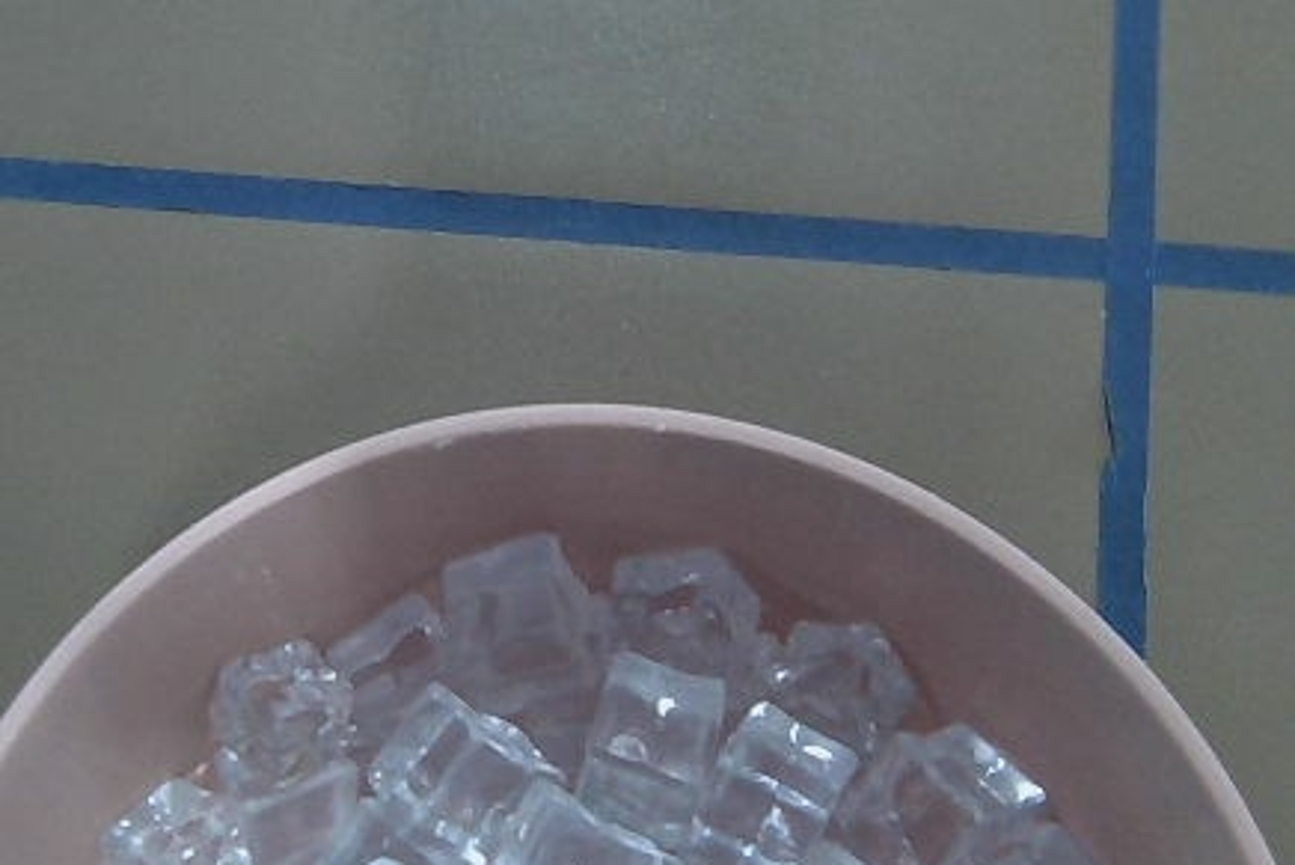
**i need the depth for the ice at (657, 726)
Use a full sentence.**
The estimated depth of the ice at (657, 726) from the camera is 237mm.

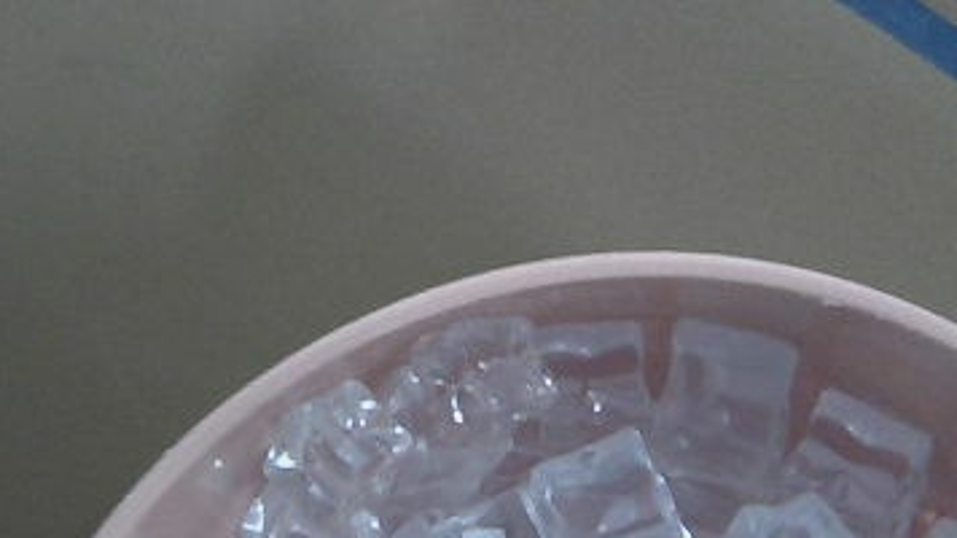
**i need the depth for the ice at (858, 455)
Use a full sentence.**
The estimated depth of the ice at (858, 455) from the camera is 234mm.

